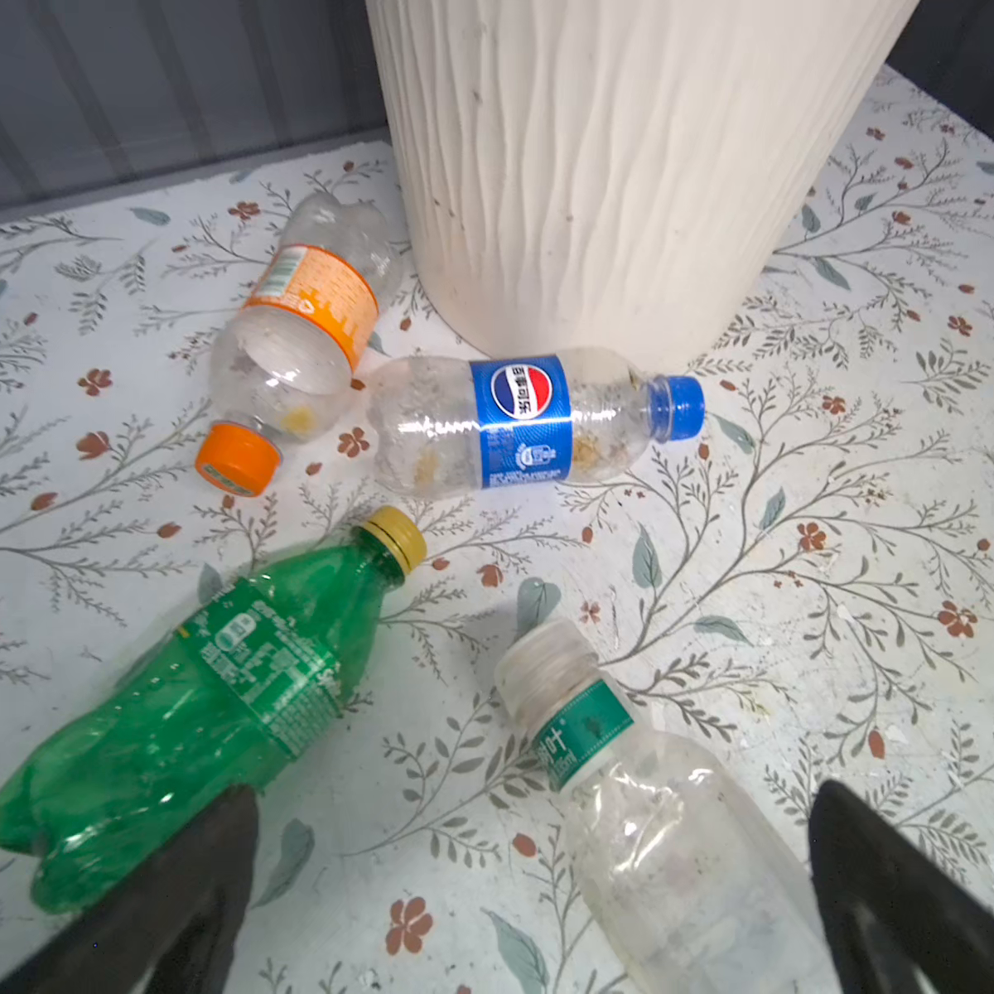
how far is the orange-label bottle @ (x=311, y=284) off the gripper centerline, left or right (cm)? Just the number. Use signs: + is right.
-10.0
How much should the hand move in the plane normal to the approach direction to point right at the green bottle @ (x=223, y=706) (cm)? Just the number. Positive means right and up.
-10.2, -5.6
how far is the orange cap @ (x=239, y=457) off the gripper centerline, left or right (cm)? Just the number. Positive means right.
-12.0
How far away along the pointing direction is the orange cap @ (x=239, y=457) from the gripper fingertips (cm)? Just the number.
15.8
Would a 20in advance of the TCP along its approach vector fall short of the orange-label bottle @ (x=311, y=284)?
No
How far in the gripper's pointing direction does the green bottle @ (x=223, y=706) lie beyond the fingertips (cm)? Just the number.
8.0
